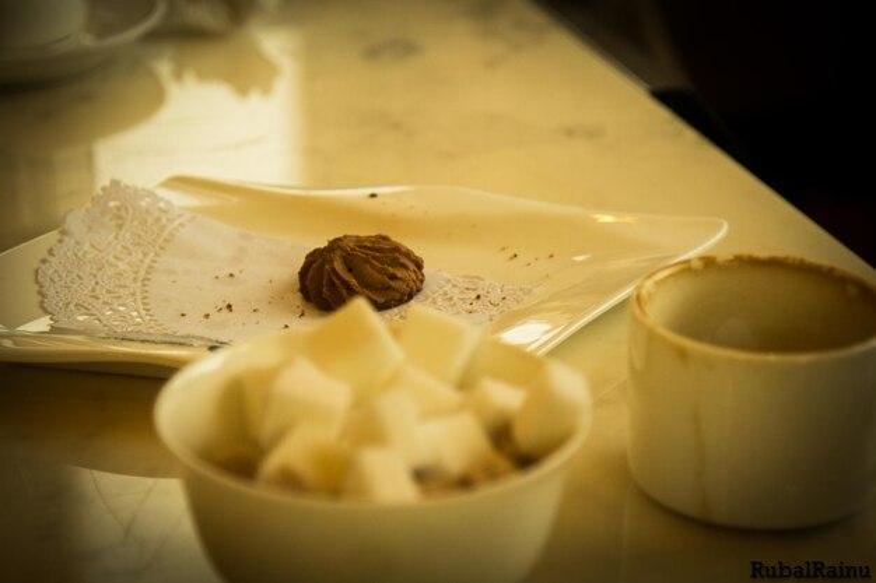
Comparing the spot at pixel (330,393) with the chocolate swirl cookie at (361,271), the object at greater depth is the chocolate swirl cookie at (361,271).
In this image, the depth of the white lace doily at (200,277) is roughly 60 cm.
In the real scene, the chocolate swirl cookie at (361,271) and the white lace doily at (200,277) are separated by 5 cm, point to point.
Judging by eye, the spot at pixel (214,297) is 59 cm from the camera.
Of the spot at pixel (255,150) and the spot at pixel (52,315), the more remote from the camera is the spot at pixel (255,150).
